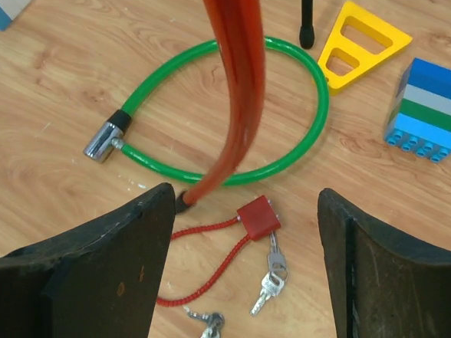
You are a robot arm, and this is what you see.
[request] Gripper needs to go left or right to reach the small silvery key near [212, 319]?
[reply] Left.
